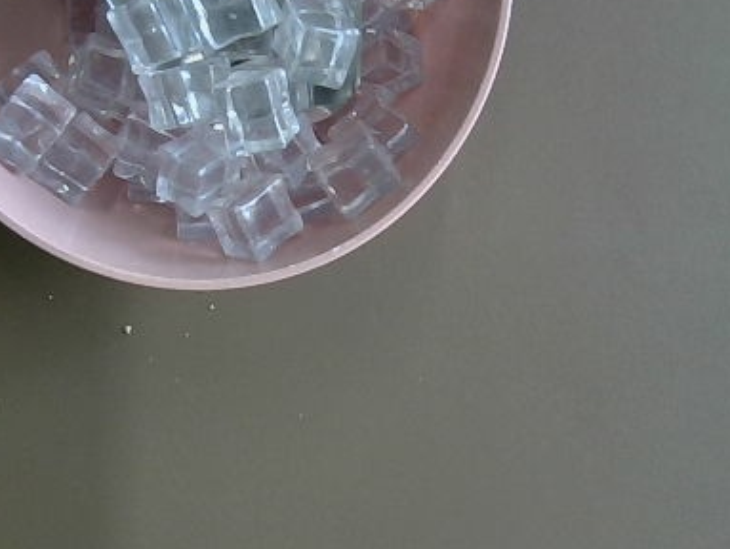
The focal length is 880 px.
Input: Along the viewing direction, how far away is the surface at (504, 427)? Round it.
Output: Maybe 40 centimetres.
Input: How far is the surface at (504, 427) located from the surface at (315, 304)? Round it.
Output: Looks like 10 centimetres.
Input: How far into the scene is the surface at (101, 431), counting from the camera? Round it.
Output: Somewhere near 38 centimetres.
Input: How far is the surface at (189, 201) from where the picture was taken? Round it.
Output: It's 30 centimetres away.
